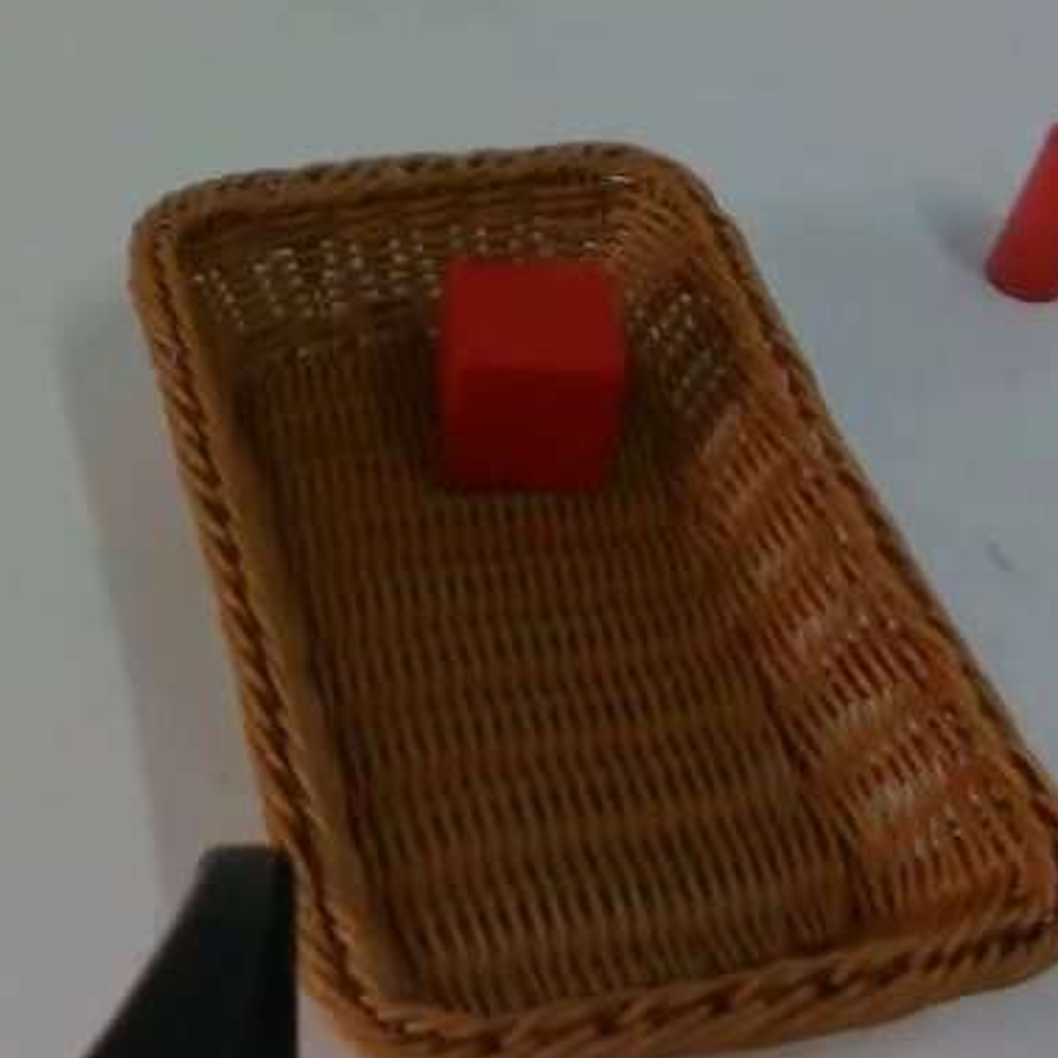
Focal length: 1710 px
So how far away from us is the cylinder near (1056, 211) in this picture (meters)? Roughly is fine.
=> 0.59
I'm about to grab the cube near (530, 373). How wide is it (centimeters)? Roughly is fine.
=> 5
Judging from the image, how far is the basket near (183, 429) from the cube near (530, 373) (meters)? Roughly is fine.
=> 0.10
